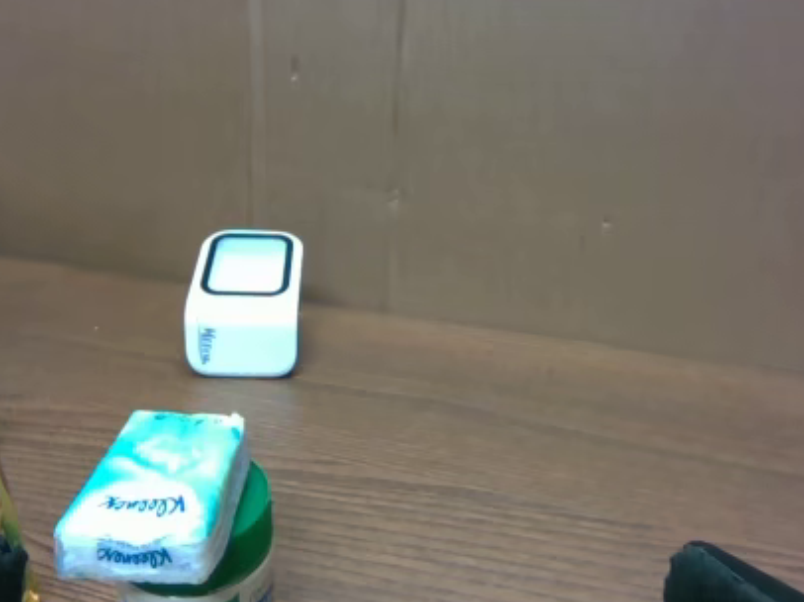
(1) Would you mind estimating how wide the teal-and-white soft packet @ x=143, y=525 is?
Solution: Roughly 56 millimetres.
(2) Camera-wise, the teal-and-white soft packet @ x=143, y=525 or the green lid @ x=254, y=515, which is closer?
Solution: The teal-and-white soft packet.
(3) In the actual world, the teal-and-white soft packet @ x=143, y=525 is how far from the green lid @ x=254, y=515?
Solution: Roughly 50 millimetres.
